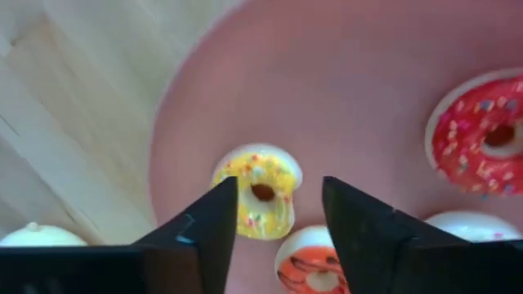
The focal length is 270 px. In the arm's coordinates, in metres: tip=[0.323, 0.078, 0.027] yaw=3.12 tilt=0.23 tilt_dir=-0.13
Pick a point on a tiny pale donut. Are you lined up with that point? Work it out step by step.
Tiny pale donut: pixel (265, 168)
Where the gripper would land: (293, 168)
Gap right in the picture ≈ -0.013 m
Gap up in the picture ≈ 0.000 m
Picture right, in the arm's axes = (cos(yaw), sin(yaw)) = (cos(3.12), sin(3.12)) = (-1.000, 0.022)
Picture up, in the arm's axes = (-sin(yaw), cos(yaw)) = (-0.022, -1.000)
Move = gap right × picture right + gap up × picture up = -0.013 × (-1.000, 0.022) + 0.000 × (-0.022, -1.000) = (0.013, 0.000) m
New position = tip + move = (0.323, 0.078) + (0.013, 0.000) = (0.336, 0.078) m
Distance to move = √(0.013² + 0.000²) = 0.013 m
Lined up (within 0.02 m)? 0.013 < 0.02, so yes
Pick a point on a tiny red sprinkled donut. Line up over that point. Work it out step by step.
Tiny red sprinkled donut: pixel (475, 126)
Where the gripper would land: (293, 168)
Gap right in the picture ≈ 0.069 m
Gap up in the picture ≈ 0.028 m
Picture right, in the arm's axes = (cos(yaw), sin(yaw)) = (cos(3.12), sin(3.12)) = (-1.000, 0.022)
Picture up, in the arm's axes = (-sin(yaw), cos(yaw)) = (-0.022, -1.000)
Move = gap right × picture right + gap up × picture up = 0.069 × (-1.000, 0.022) + 0.028 × (-0.022, -1.000) = (-0.070, -0.026) m
New position = tip + move = (0.323, 0.078) + (-0.070, -0.026) = (0.253, 0.052) m
Distance to move = √((-0.070)² + (-0.026)²) = 0.075 m
Lined up already (within 0.02 m)? 0.075 ≥ 0.02, so no
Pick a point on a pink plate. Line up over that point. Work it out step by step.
Pink plate: pixel (319, 77)
Where the gripper would land: (293, 168)
Gap right in the picture ≈ 0.008 m
Gap up in the picture ≈ 0.042 m
Picture right, in the arm's axes = (cos(yaw), sin(yaw)) = (cos(3.12), sin(3.12)) = (-1.000, 0.022)
Picture up, in the arm's axes = (-sin(yaw), cos(yaw)) = (-0.022, -1.000)
Move = gap right × picture right + gap up × picture up = 0.008 × (-1.000, 0.022) + 0.042 × (-0.022, -1.000) = (-0.009, -0.042) m
New position = tip + move = (0.323, 0.078) + (-0.009, -0.042) = (0.314, 0.036) m
Distance to move = √((-0.009)² + (-0.042)²) = 0.043 m
Lined up already (within 0.02 m)? 0.043 ≥ 0.02, so no
